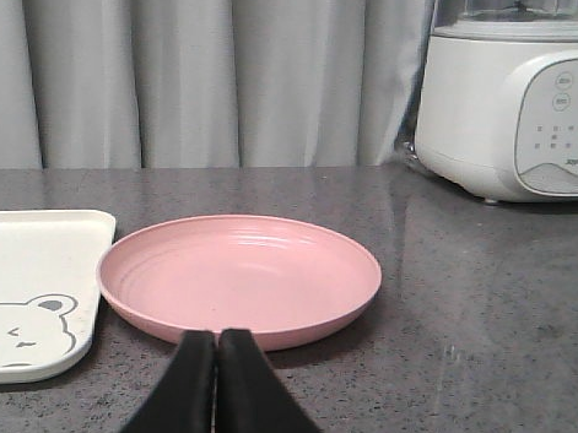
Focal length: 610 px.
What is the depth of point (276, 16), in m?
0.757
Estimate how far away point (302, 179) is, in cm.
74.7
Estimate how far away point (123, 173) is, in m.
0.778
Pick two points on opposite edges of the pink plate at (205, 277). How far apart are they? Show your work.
Actual span ≈ 19.0 cm
Endpoints: (98, 268), (377, 293)
Span in the image = √((377 − 98)² + (293 − 268)²) = 280 px
